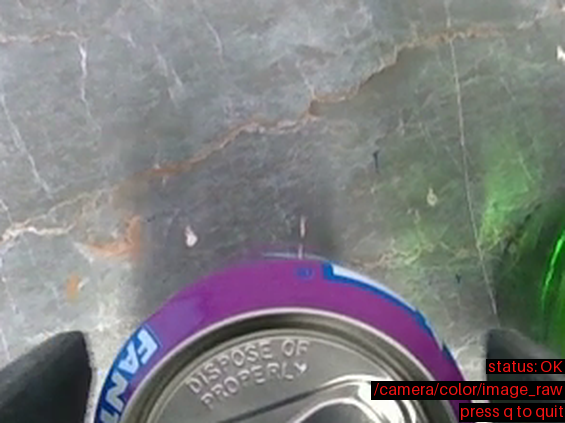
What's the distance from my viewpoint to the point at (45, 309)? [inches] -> approximately 8.7 inches
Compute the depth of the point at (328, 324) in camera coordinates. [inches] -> approximately 4.2 inches
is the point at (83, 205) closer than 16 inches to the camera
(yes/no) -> yes
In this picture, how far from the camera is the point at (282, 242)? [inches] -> approximately 8.7 inches
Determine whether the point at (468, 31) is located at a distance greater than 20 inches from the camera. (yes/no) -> no
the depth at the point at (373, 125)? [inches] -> approximately 8.7 inches
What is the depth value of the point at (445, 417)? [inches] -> approximately 4.3 inches
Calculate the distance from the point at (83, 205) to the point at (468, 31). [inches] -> approximately 4.9 inches
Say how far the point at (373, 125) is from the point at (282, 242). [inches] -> approximately 1.7 inches
